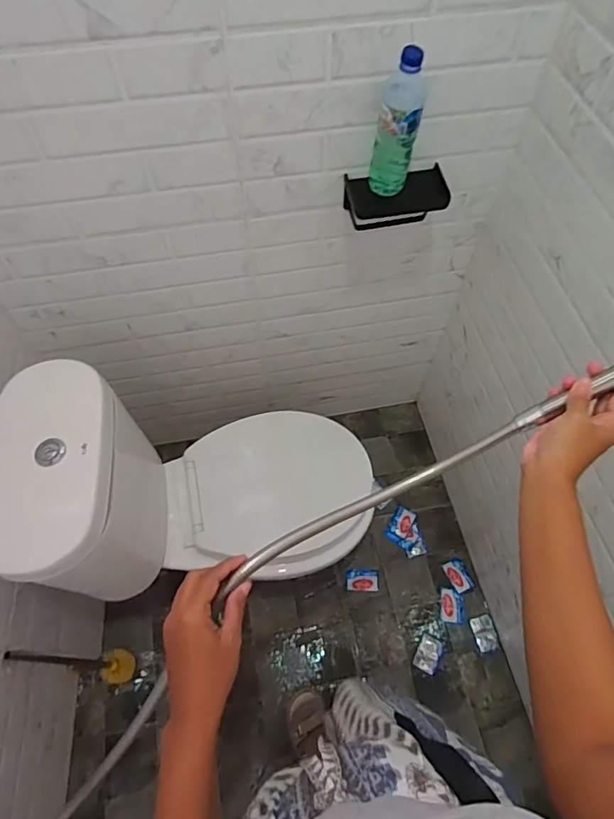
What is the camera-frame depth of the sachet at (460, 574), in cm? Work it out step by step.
Edge pixels: (449, 560), (467, 592)
Physical span across the view ≈ 10.7 cm
Apparent span = √((467 - 449)² + (592 - 560)²) = 37 px
Focal length ≈ 490 px
Distance from the camera = focal length · physical span / apparent span = 490 · 10.7 / 37 = 141.7 cm
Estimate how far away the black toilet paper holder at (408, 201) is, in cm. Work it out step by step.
Edge pixels: (342, 204), (450, 191)
Physical span across the view ≈ 19.9 cm
Apparent span = √((450 - 342)² + (204 - 191)²) = 109 px
Distance from the camera = focal length · physical span / apparent span = 490 · 19.9 / 109 = 89.5 cm
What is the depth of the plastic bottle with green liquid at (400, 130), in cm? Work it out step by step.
Edge pixels: (415, 45), (384, 197)
Physical span across the view ≈ 24.6 cm
Apparent span = √((415 - 384)² + (197 - 45)²) = 155 px
Distance from the camera = focal length · physical span / apparent span = 490 · 24.6 / 155 = 77.8 cm
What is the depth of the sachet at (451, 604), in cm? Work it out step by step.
Edge pixels: (451, 588), (453, 624)
Physical span across the view ≈ 10.0 cm
Apparent span = √((453 - 451)² + (624 - 588)²) = 36 px
Distance from the camera = focal length · physical span / apparent span = 490 · 10.0 / 36 = 136.1 cm
